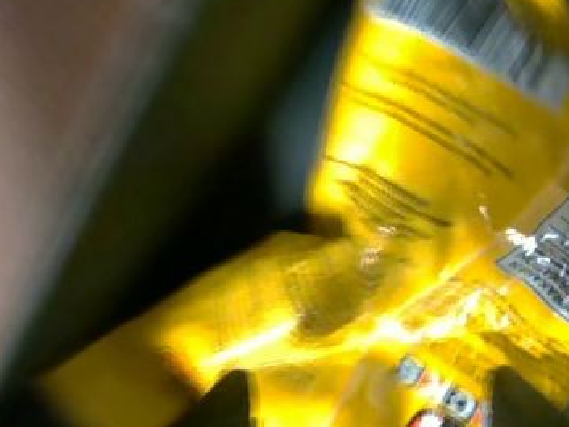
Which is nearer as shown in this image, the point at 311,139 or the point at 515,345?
the point at 515,345

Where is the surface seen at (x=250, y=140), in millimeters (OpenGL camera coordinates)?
(-9, 20, -150)

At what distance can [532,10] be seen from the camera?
0.312 ft

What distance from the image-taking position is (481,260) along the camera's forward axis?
0.100 metres

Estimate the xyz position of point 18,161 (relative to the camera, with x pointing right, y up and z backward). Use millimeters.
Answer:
(-87, 17, -188)

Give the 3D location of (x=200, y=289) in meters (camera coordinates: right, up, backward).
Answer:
(-0.020, -0.019, -0.133)

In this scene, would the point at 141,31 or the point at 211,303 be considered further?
the point at 141,31

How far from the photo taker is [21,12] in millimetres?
170

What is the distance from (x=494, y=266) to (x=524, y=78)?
0.122 feet

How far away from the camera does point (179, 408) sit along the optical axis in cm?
13.6

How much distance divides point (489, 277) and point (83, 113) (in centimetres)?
13.4

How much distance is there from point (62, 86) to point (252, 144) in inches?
2.61

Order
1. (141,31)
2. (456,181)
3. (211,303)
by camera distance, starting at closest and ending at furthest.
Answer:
(456,181) < (211,303) < (141,31)

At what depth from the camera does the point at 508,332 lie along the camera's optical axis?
108 millimetres

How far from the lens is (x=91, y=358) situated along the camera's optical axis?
0.441 ft

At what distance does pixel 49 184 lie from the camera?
187 millimetres

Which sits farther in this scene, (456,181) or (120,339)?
(120,339)

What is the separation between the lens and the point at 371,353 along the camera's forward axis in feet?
0.377

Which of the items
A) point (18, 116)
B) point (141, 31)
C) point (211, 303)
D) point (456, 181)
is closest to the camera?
point (456, 181)

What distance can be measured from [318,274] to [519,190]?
0.145 ft

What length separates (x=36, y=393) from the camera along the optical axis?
0.123 metres

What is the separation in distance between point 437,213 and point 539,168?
2.1cm

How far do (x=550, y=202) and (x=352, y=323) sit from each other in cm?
4.7
